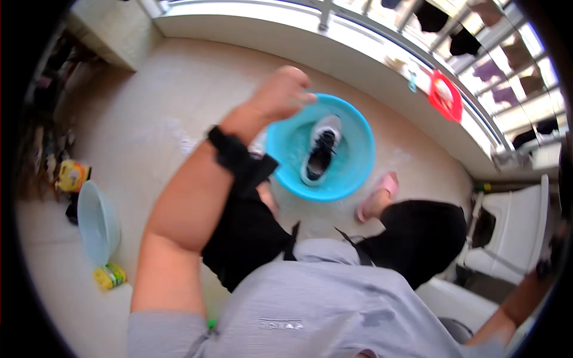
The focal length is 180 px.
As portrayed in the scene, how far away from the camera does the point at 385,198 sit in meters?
0.590

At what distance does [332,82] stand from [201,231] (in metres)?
0.840

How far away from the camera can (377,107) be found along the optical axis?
30.37 inches

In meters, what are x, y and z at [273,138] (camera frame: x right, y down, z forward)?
(-0.070, -0.133, 0.609)

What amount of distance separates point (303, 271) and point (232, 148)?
17.6 cm

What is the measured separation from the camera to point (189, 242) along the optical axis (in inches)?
7.66

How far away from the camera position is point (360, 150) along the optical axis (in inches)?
25.52

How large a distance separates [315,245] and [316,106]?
0.495m

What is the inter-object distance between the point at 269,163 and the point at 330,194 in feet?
1.356

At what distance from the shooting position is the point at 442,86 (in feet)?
1.581

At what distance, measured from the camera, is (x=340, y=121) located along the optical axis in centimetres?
64.9

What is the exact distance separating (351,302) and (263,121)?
0.804 ft

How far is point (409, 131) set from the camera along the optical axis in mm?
767

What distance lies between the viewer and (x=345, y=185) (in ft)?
2.029

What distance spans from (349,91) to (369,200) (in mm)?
519

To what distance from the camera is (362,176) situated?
1.986ft

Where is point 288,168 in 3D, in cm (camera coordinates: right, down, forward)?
(-1.9, -3.4, 66.4)

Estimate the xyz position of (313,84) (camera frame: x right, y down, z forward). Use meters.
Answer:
(0.096, -0.453, 0.808)
